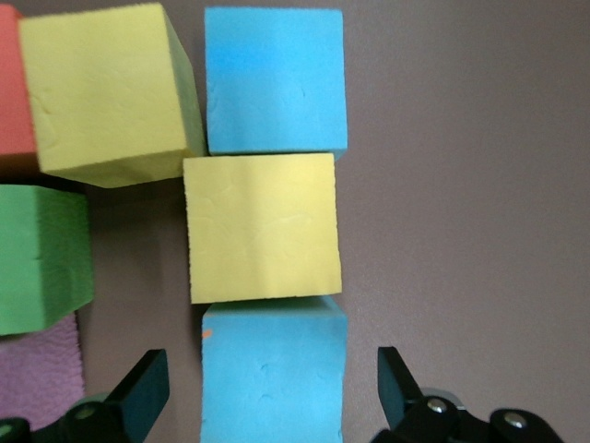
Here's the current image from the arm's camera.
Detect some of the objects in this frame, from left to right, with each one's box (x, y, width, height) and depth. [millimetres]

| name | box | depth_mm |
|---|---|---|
| green foam cube | [0, 185, 93, 150] | 147 |
| yellow foam cube | [19, 4, 186, 183] | 143 |
| yellow foam cube | [184, 153, 158, 151] | 147 |
| blue foam cube | [200, 296, 148, 147] | 150 |
| blue foam cube | [205, 7, 143, 152] | 150 |

